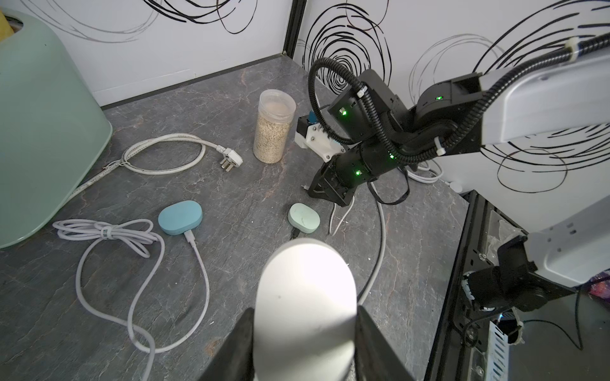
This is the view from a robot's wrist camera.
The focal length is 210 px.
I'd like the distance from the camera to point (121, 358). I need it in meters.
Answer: The depth is 0.246 m.
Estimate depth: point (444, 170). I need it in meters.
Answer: That's 0.643 m.
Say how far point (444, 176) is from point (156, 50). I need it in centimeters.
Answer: Somewhere around 80.1 cm.
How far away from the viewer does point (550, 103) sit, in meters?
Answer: Roughly 0.189 m from the viewpoint.
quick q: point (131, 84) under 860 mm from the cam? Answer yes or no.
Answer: yes
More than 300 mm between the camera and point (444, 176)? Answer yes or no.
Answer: yes
